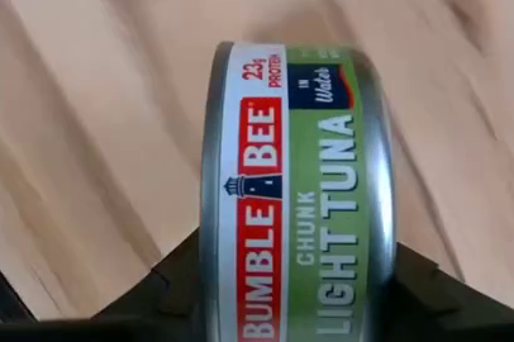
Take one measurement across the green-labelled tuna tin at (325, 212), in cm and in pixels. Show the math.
True size ≈ 3.3 cm
Opposite edges: (202, 211), (393, 214)
Size in pixels = √((393 − 202)² + (214 − 211)²) = 191 px
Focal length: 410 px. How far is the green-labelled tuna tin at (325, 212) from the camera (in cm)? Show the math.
Depth = focal length × true size / size in pixels = 410 × 3.3 / 191 = 7.1 cm
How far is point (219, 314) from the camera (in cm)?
7.2
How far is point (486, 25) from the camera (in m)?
0.158
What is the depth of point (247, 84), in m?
0.079
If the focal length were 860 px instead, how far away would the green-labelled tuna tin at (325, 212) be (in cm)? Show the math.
Depth = focal length × true size / size in pixels = 860 × 3.3 / 191 = 14.9 cm
